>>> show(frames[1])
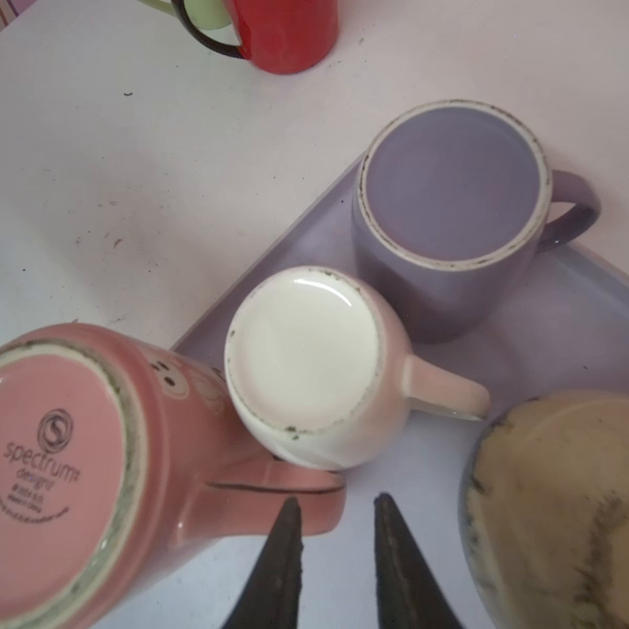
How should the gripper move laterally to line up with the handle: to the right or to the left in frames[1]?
right
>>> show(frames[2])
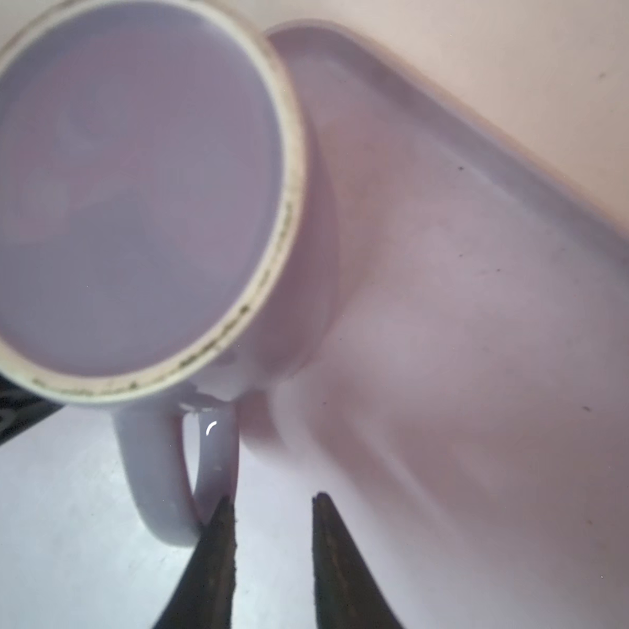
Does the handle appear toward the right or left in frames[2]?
left
